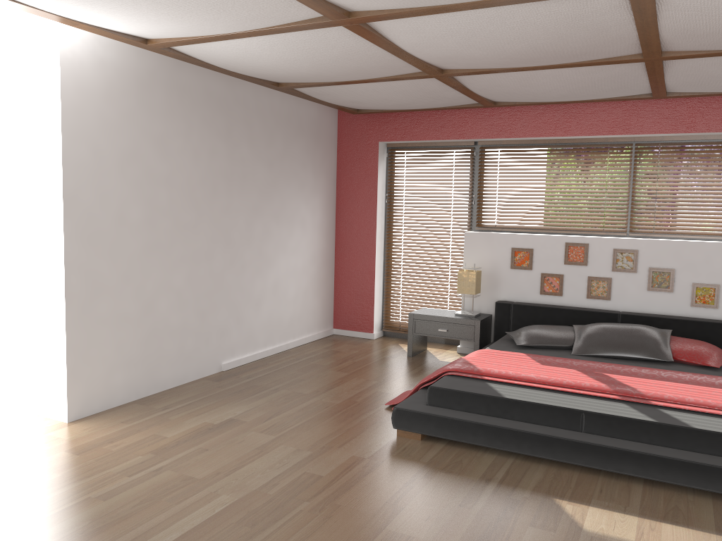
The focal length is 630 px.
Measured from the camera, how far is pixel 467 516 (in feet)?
9.44

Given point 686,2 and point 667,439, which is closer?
point 686,2

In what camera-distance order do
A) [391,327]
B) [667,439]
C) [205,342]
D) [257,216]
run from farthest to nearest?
[391,327] > [257,216] > [205,342] > [667,439]

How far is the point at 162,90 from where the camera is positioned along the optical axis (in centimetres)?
448

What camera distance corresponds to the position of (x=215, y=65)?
4341mm

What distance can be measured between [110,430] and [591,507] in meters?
2.79

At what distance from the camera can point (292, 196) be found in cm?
606

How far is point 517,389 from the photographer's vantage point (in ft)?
12.7

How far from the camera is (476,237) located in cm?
605

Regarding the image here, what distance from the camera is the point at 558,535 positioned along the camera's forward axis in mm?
2729

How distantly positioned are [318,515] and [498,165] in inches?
170

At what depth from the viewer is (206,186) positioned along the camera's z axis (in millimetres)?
4959

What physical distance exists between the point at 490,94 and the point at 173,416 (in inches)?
136

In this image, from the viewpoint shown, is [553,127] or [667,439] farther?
[553,127]

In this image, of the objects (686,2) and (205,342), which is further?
(205,342)

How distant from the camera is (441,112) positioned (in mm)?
6211

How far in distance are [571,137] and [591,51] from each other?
2.18m

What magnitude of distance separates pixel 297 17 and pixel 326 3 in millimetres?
317

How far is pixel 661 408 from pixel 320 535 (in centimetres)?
211

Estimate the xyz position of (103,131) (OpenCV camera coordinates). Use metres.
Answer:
(-1.67, -0.90, 4.06)

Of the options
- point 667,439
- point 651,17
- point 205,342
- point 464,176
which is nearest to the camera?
point 651,17

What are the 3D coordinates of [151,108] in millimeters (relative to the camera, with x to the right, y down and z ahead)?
(-1475, -1143, 4397)

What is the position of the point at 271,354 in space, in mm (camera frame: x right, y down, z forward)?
(-846, 793, 5887)
